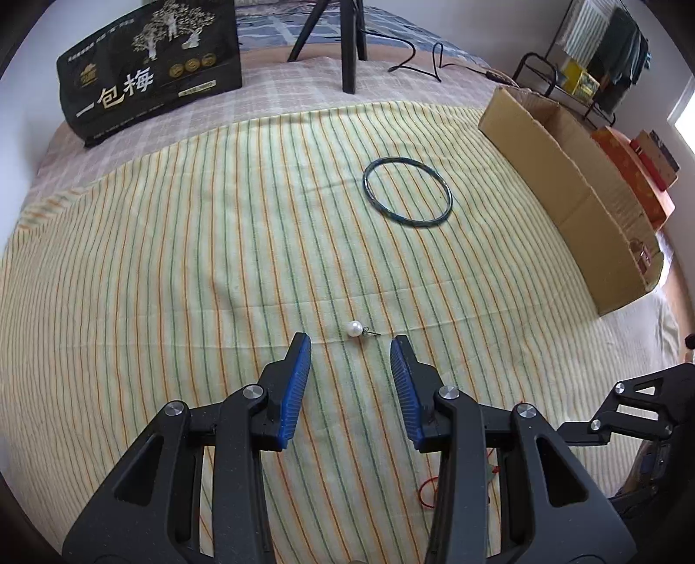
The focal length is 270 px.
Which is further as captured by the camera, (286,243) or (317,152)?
(317,152)

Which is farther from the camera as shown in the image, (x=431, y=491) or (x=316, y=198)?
(x=316, y=198)

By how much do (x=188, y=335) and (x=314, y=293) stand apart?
0.245 feet

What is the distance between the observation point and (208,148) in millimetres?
186

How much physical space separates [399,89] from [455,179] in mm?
169

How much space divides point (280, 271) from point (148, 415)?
0.382 ft

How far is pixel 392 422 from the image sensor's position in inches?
4.74

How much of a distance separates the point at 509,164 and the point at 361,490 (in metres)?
0.30

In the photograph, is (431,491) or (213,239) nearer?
(431,491)

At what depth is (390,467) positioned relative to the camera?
0.11 metres

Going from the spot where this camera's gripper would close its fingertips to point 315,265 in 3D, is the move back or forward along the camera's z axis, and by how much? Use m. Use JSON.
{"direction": "forward", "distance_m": 0.022}

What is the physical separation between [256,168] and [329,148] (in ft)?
0.20

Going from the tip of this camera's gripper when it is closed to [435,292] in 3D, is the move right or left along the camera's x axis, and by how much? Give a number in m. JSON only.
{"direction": "right", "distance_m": 0.052}

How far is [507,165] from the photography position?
0.23m

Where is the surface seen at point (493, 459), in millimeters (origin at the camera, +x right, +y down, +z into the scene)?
(86, 111, 113)

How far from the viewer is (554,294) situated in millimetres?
166

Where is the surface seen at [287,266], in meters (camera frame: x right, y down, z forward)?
(-0.035, -0.004, 0.150)

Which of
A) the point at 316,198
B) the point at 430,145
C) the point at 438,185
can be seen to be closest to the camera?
the point at 316,198

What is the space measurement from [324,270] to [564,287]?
0.20 m

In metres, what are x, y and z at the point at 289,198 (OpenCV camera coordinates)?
(-0.039, -0.050, 0.171)

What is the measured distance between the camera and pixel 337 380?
4.99 inches

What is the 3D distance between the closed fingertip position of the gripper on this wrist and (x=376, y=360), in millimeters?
18

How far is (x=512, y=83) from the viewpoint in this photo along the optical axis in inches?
16.35

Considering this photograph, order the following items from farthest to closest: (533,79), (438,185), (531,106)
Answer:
(533,79), (531,106), (438,185)

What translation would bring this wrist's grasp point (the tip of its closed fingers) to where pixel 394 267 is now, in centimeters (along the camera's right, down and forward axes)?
(2.7, -3.8, 2.7)

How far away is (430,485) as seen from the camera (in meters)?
0.11

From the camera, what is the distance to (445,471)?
0.05 metres
